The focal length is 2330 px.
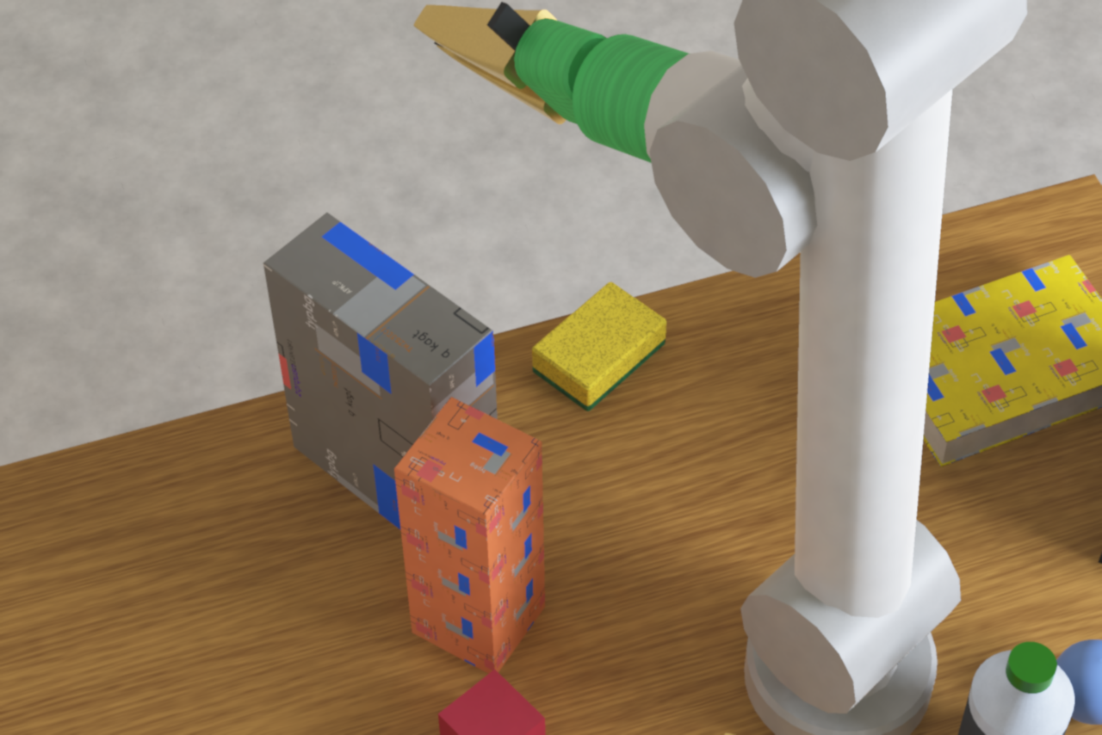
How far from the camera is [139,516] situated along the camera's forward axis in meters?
1.679

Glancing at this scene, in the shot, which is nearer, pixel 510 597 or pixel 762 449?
pixel 510 597

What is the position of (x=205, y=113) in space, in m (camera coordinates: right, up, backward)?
(-0.445, 0.328, -3.002)

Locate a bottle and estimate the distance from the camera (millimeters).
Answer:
(1019,694), 1456 millimeters

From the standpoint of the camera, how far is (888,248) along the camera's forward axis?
120.9cm

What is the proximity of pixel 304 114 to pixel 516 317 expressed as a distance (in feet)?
1.425

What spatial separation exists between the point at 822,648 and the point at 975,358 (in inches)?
13.59

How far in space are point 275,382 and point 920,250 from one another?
63.19 inches

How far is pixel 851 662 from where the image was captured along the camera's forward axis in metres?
1.457

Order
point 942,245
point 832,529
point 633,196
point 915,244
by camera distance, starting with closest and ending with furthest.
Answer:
point 915,244 → point 832,529 → point 942,245 → point 633,196

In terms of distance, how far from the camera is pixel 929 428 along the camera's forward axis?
5.582 feet

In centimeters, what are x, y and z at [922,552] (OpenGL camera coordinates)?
(23.8, -11.9, -149.1)

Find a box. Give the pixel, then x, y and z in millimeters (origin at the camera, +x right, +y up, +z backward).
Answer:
(368,356), at (-119, 7, -1521)

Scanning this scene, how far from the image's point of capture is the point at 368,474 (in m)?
1.648

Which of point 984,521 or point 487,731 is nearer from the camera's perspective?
point 487,731

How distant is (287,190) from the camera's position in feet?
9.582

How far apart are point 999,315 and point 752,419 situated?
7.97 inches

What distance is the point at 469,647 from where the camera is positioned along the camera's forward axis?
158.5 centimetres

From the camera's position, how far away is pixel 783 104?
1146 millimetres
